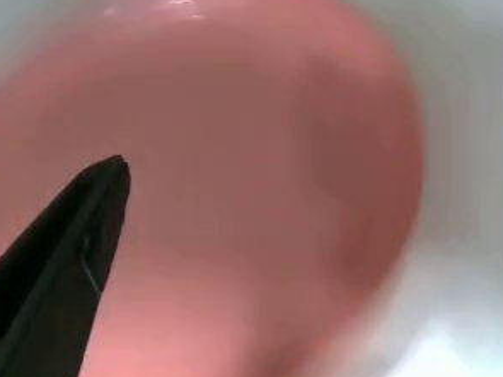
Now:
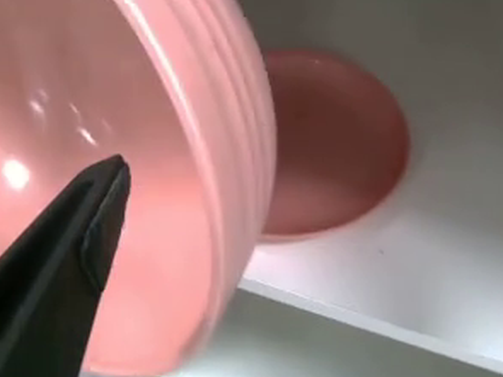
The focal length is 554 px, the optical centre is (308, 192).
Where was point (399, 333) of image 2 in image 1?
out of view
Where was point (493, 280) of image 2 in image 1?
out of view
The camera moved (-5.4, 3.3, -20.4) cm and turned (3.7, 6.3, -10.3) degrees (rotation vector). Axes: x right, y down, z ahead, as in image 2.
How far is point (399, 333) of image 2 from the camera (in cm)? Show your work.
Same point in image 1: out of view, so can't triangulate
Estimated depth ≈ 29.6 cm
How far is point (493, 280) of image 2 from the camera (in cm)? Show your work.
Same point in image 1: out of view, so can't triangulate
Estimated depth ≈ 31.0 cm
